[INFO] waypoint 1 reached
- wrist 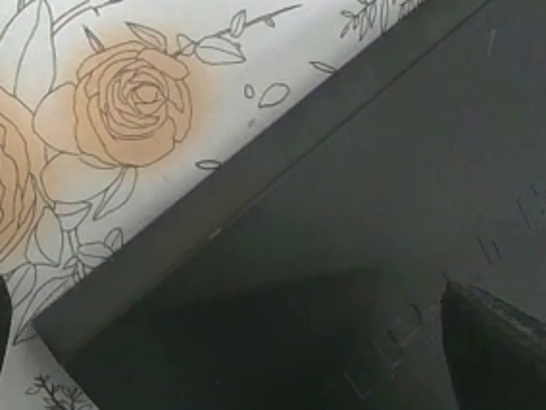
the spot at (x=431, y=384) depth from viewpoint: 0.176 m
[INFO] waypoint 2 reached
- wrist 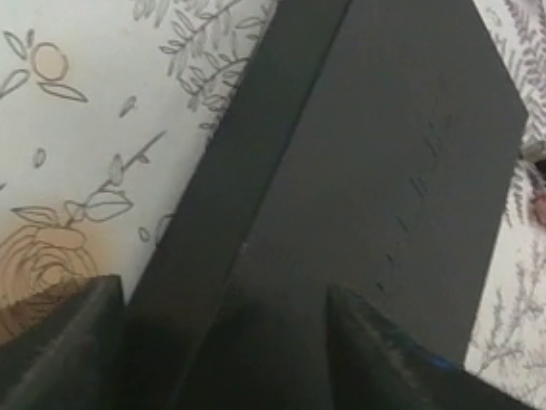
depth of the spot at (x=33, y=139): 0.140 m
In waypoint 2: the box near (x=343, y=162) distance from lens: 0.175 m
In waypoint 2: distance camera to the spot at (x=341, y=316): 0.128 m
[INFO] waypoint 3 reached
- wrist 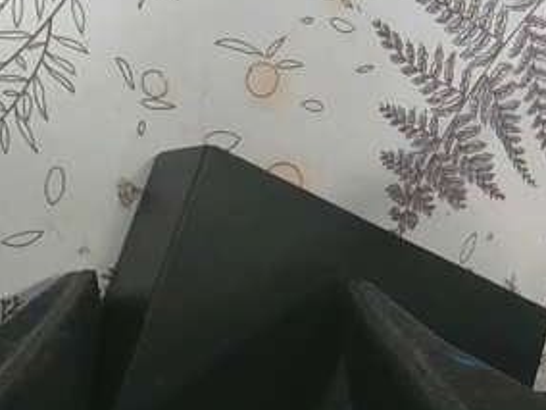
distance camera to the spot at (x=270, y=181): 0.144 m
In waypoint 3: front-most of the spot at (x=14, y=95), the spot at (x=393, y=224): the spot at (x=14, y=95)
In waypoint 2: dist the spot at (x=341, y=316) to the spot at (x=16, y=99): 0.071 m
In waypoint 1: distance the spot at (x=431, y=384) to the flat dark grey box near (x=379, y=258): 0.036 m
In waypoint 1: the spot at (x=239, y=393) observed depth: 0.151 m
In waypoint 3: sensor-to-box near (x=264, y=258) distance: 0.143 m
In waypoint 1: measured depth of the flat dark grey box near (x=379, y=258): 0.163 m
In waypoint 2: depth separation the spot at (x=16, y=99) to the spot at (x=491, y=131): 0.101 m
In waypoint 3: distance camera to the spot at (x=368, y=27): 0.187 m
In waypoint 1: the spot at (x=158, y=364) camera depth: 0.141 m
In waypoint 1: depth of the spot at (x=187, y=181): 0.166 m
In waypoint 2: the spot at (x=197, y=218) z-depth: 0.161 m
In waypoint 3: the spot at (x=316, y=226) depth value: 0.149 m
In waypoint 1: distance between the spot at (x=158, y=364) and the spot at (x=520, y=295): 0.094 m
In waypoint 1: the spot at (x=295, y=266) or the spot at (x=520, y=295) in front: the spot at (x=295, y=266)
